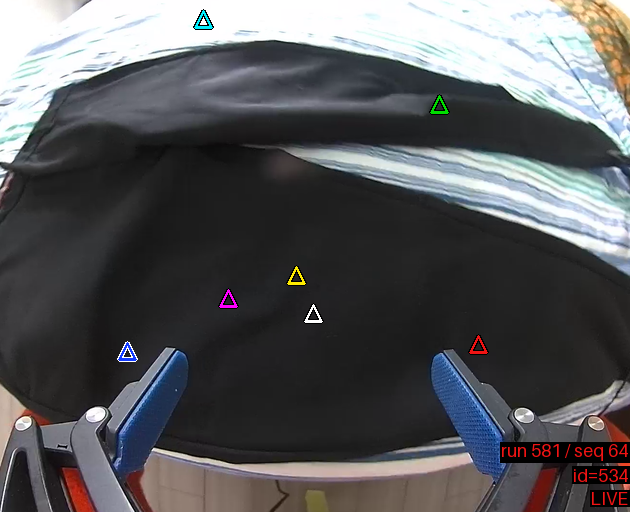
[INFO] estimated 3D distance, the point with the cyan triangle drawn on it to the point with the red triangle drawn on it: 56 cm.
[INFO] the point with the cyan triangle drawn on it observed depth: 34 cm.
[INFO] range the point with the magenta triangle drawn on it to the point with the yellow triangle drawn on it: 5 cm.
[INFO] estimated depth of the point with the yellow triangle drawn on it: 19 cm.
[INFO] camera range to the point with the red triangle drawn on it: 18 cm.
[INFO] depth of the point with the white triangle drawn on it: 18 cm.
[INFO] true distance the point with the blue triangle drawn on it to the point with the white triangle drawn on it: 13 cm.
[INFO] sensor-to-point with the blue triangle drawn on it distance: 16 cm.
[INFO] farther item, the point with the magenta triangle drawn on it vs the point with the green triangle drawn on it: The point with the green triangle drawn on it.
